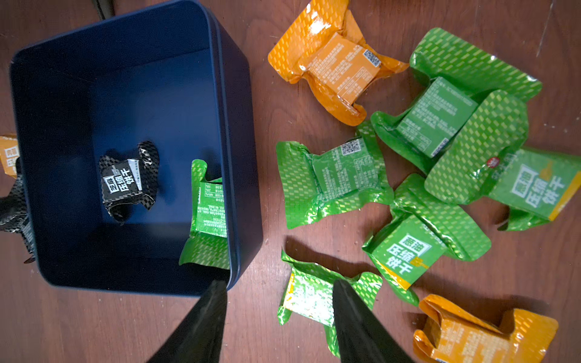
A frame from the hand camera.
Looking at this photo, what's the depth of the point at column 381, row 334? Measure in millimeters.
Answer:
I'd say 67 mm.
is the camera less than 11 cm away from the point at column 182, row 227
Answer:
nope
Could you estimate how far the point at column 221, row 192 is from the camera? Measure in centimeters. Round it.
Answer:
Maybe 17 cm.
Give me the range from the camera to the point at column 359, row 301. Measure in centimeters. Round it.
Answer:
8 cm, roughly.
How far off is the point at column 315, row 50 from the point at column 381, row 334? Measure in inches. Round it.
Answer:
That's roughly 6 in.
